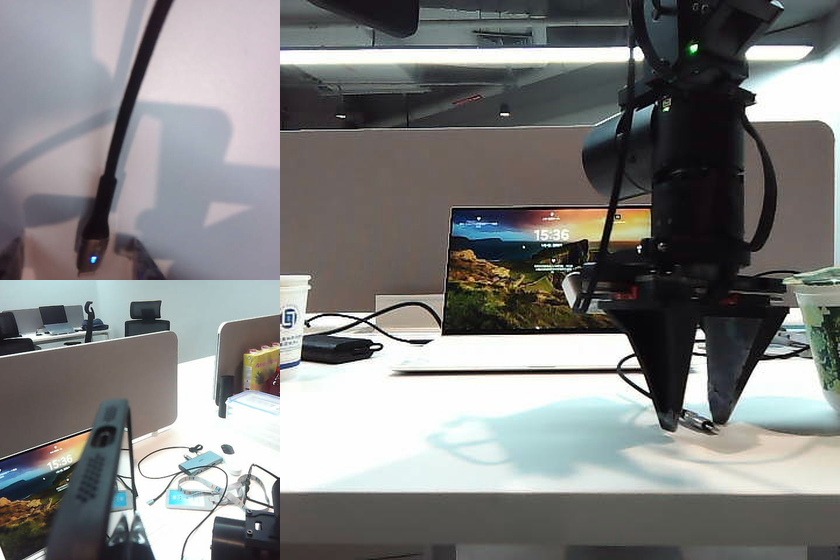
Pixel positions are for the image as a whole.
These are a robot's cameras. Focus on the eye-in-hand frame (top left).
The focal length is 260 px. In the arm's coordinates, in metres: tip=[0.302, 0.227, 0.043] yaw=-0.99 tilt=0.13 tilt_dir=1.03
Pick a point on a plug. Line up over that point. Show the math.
Plug: at (94, 245)
Going straight down, the gripper lands at: (78, 236)
Offset right in the image: about 0.006 m
Offset up in the image: about -0.002 m
Image right, in the arm's axes = (cos(yaw), sin(yaw)) = (cos(-0.99), sin(-0.99)) = (0.549, -0.836)
Image up, in the arm's axes = (-sin(yaw), cos(yaw)) = (0.836, 0.549)
Move = offset right * image right + offset up * image up = 0.006 * (0.549, -0.836) + (-0.002) * (0.836, 0.549) = (0.002, -0.006) m
Target = tip + move = (0.302, 0.227) + (0.002, -0.006) = (0.304, 0.221) m
Distance to move = sqrt(0.002^2 + (-0.006)^2) = 0.006 m
Lined up before the move (within 0.02 m)? 0.006 < 0.02, so yes
